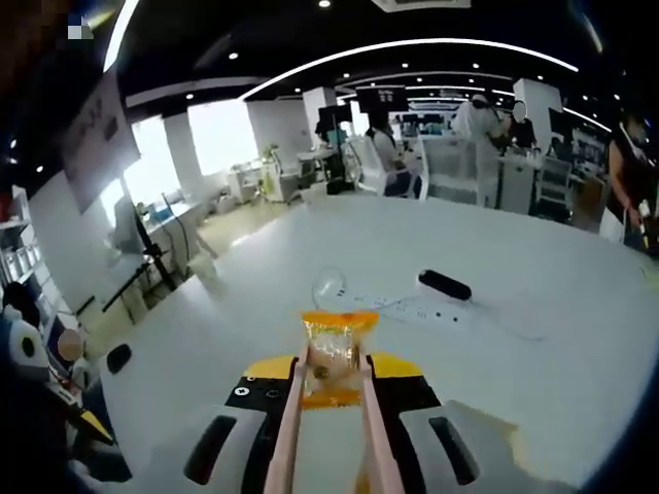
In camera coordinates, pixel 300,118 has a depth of 544 cm.
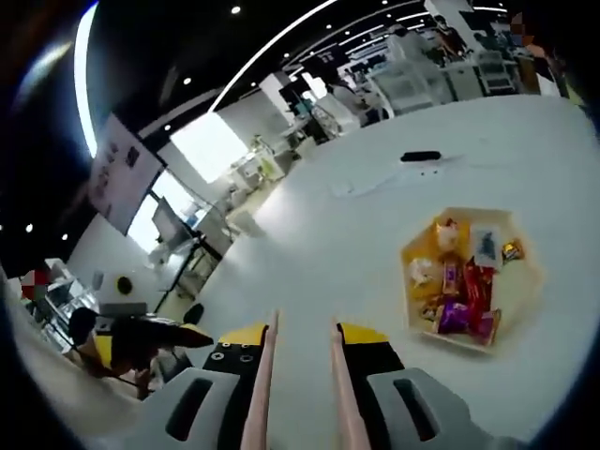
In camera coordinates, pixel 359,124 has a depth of 166 cm.
